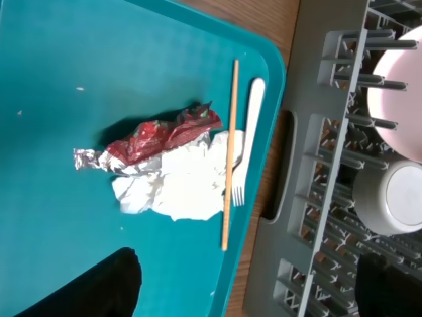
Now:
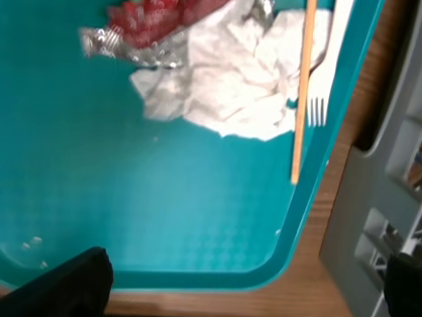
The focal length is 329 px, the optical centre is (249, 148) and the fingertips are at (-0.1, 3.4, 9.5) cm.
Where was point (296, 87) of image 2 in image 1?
[224, 180]
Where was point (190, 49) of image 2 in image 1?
[162, 162]
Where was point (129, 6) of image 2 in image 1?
[132, 140]
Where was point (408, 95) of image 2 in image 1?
[294, 181]
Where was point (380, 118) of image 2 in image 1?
[277, 196]
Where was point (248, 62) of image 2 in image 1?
[198, 167]
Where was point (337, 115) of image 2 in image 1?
[251, 197]
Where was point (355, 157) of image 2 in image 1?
[264, 225]
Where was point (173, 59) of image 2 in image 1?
[149, 169]
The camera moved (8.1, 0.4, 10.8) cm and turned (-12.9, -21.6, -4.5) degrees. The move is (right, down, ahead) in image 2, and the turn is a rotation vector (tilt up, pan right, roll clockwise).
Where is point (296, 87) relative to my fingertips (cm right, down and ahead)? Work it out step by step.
Match in image 1: (224, 180)
Lens distortion: small
Corrected for the turn = (224, 180) rotated by (12.9, 21.6, 4.5) degrees = (352, 107)
Disparity in x = 352 - 296 = 56 px
Pixels from centre = 352 - 249 = 103 px
Depth = (focal length * move right - pixels from centre * move ahead) / disparity = (329 * 8.1 - 103 * 10.8) / 56 = (2664.9 - 1112.4) / 56 = 1552.5 / 56 = 27.7 cm
Right of the camera = (x - centre x) * depth / focal length = (296 - 249) * 27.7 / 329 = 4.0 cm
Down from the camera = (y - centre y) * depth / focal length = (87 - 148) * 27.7 / 329 = -5.1 cm
From the fingertips = (right, down, depth) - fingertips = (4.0, -5.1, 27.7) - (-0.1, 3.4, 9.5) = (4.1, -8.5, 18.2) cm
Between the fingers? no
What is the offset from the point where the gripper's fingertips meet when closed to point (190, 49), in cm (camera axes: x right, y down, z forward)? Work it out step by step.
Match in image 1: (162, 162)
Lens distortion: small
Corrected for the turn = (162, 162) rotated by (12.9, 21.6, 4.5) degrees = (290, 85)
Disparity in x = 290 - 190 = 100 px
Pixels from centre = 290 - 249 = 41 px
Depth = (focal length * move right - pixels from centre * move ahead) / disparity = (329 * 8.1 - 41 * 10.8) / 100 = (2664.9 - 442.8) / 100 = 2222.1 / 100 = 22.2 cm
Right of the camera = (x - centre x) * depth / focal length = (190 - 249) * 22.2 / 329 = -4.0 cm
Down from the camera = (y - centre y) * depth / focal length = (49 - 148) * 22.2 / 329 = -6.7 cm
From the fingertips = (right, down, depth) - fingertips = (-4.0, -6.7, 22.2) - (-0.1, 3.4, 9.5) = (-3.9, -10.1, 12.7) cm
Between the fingers? no
